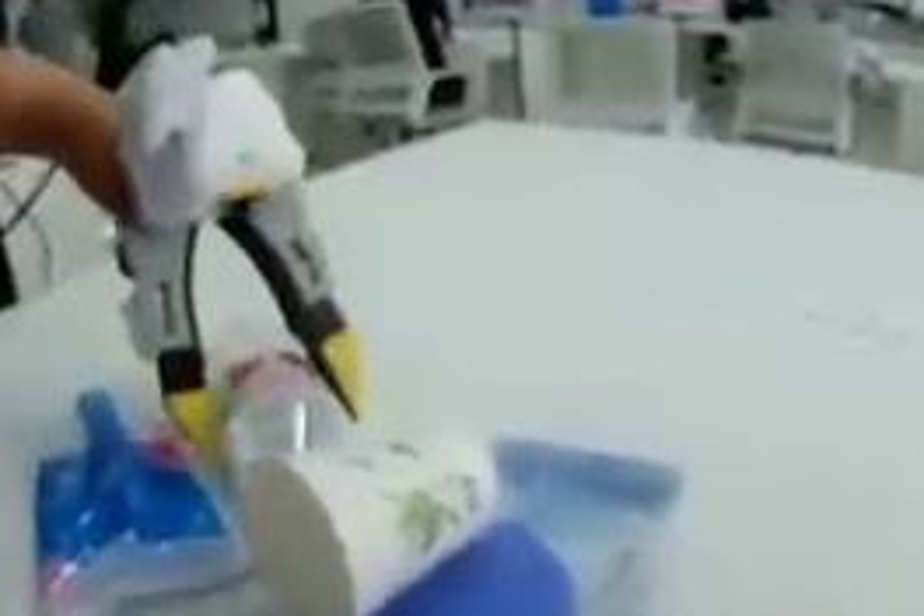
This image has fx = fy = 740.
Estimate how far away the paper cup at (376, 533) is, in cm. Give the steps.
Actual size ≈ 5.6 cm
Endpoints: (359, 441), (388, 596)
Apparent size = √((388 − 359)² + (596 − 441)²) = 158 px
Distance from the camera = focal length × actual size ÷ apparent size = 740 × 5.6 ÷ 158 = 26.2 cm
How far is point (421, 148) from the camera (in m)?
1.108
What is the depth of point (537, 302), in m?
0.562
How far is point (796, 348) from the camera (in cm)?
46.2
